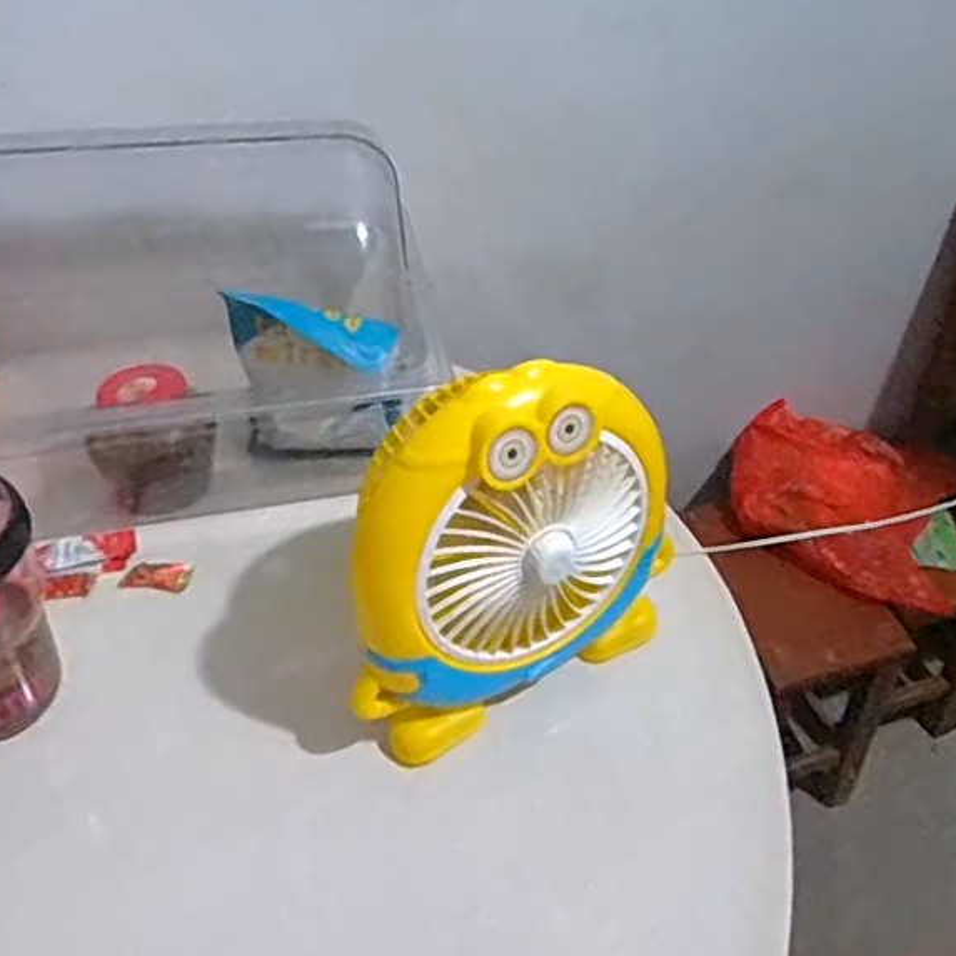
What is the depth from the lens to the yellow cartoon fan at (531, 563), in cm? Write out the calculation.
Opposite edges: (451, 381), (451, 750)
Real size across the line of sight ≈ 26.8 cm
Size in the image = 750 − 381 = 369 px
Focal length ≈ 950 px
Distance from the camera = focal length × real size ÷ size in the image = 950 × 26.8 ÷ 369 = 69.0 cm
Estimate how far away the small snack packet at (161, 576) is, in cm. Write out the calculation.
Opposite edges: (125, 573), (191, 581)
Real size across the line of sight ≈ 5.6 cm
Size in the image = √((191 − 125)² + (581 − 573)²) = 66 px
Distance from the camera = focal length × real size ÷ size in the image = 950 × 5.6 ÷ 66 = 80.6 cm
